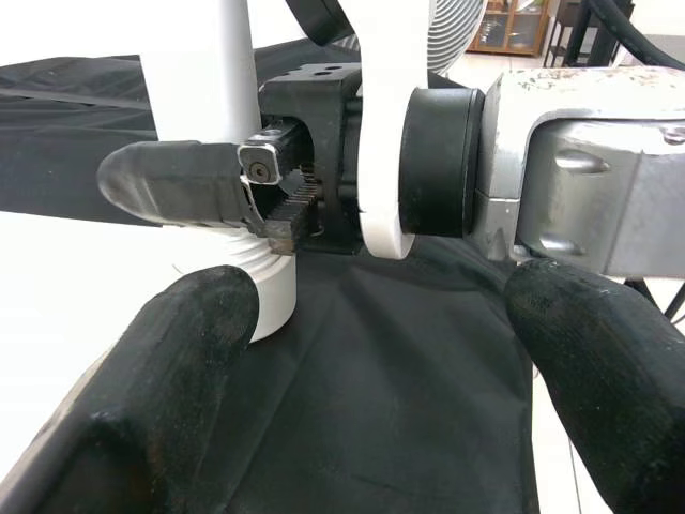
**Question:** Compute the depth of pixel (396, 164) in camera coordinates.
**Answer:** 10.5cm.

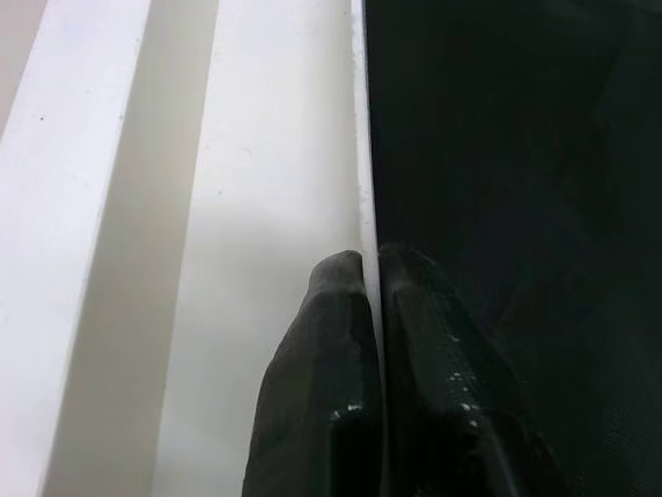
**Question:** Compute the depth of pixel (376, 302) in camera coordinates.
**Answer:** 7.9cm.

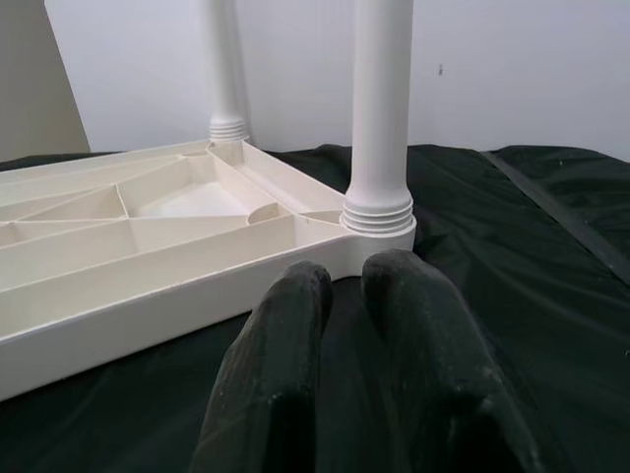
**Question:** Compute the depth of pixel (86, 131) in camera coordinates.
**Answer:** 57.1cm.

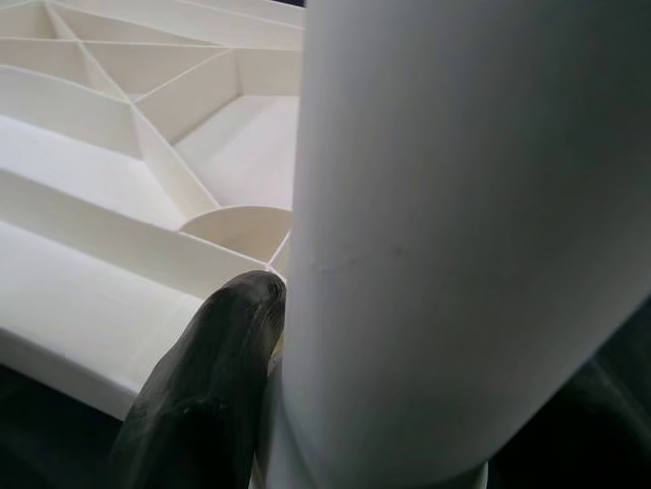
**Question:** Compute the depth of pixel (150, 347) in camera coordinates.
**Answer:** 11.7cm.

